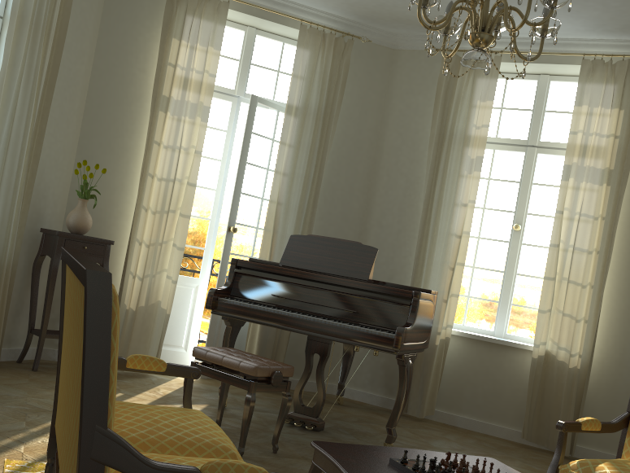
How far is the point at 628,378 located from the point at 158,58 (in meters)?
4.84

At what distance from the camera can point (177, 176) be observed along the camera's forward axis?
6.39 m

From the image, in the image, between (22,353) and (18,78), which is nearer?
(18,78)

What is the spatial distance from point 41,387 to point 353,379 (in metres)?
3.08

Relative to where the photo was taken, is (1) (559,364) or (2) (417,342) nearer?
(2) (417,342)

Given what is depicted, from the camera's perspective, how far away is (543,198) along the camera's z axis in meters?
6.87

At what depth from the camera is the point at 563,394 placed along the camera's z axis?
20.0 ft

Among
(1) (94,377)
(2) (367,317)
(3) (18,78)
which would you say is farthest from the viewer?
(3) (18,78)

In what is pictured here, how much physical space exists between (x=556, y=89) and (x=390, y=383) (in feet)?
10.5

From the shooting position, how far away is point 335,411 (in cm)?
624

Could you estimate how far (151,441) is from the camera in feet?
7.25

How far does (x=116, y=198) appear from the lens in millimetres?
6339

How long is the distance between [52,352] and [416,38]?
449 centimetres

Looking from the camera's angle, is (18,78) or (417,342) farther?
(18,78)

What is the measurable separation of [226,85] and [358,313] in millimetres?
3024

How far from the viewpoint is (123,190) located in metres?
6.36

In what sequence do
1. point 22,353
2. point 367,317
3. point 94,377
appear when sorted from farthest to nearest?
point 22,353, point 367,317, point 94,377

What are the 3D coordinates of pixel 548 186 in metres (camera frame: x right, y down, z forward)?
(2.19, -0.47, 6.86)

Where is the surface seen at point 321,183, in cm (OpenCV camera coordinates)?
(6, -50, 681)

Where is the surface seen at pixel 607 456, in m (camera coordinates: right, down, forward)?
(2.46, 1.85, 6.09)

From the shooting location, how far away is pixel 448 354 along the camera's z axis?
22.1 feet

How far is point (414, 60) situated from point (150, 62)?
8.41ft

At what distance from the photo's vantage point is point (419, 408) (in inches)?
257
